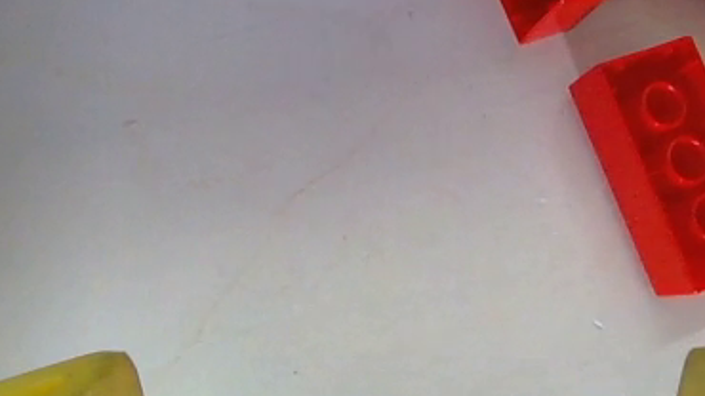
To drag the red lego @ (690, 198) away from the centre of the photo, which way should it be pulled, right or left?
[1] right [2] left
Answer:
[1] right
To slip past the red lego @ (690, 198) without contact, should the gripper travel along the right or left part of the frame?
[1] right [2] left
Answer:
[2] left
